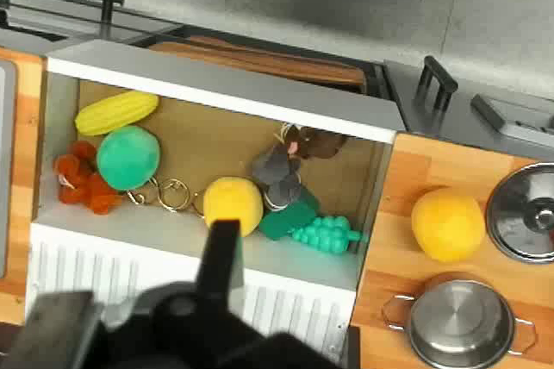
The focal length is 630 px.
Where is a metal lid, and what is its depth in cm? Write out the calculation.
Pixel: (543, 214)
Endpoints: (541, 163), (541, 263)
Apparent span = 263 - 163 = 100 px
True span ≈ 9.3 cm
Depth = focal length × true span / apparent span = 630 × 9.3 / 100 = 58.6 cm
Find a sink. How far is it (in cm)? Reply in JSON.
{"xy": [245, 90], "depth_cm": 62.9}
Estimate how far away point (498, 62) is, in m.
1.106
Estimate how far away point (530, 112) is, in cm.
78.4
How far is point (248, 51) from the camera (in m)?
0.932
